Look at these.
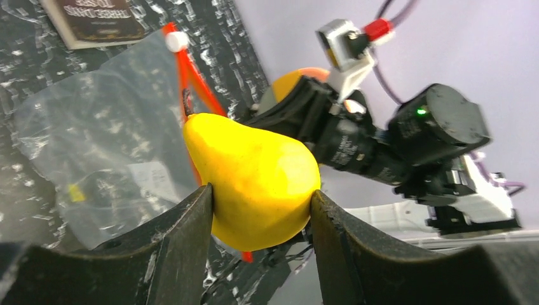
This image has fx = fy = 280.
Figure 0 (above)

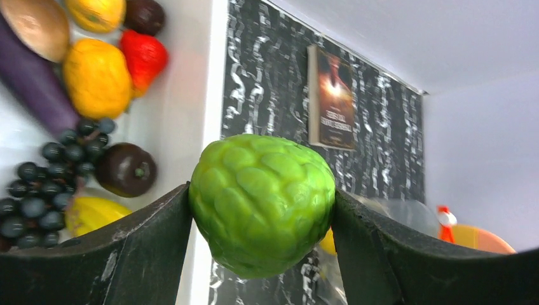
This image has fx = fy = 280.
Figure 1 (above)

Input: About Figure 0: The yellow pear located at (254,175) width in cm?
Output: Somewhere near 5.3 centimeters.
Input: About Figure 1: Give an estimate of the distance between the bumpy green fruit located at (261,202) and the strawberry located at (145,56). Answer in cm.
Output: About 28.7 centimeters, straight-line.
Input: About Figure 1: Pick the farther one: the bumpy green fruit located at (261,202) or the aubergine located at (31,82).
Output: The aubergine is farther.
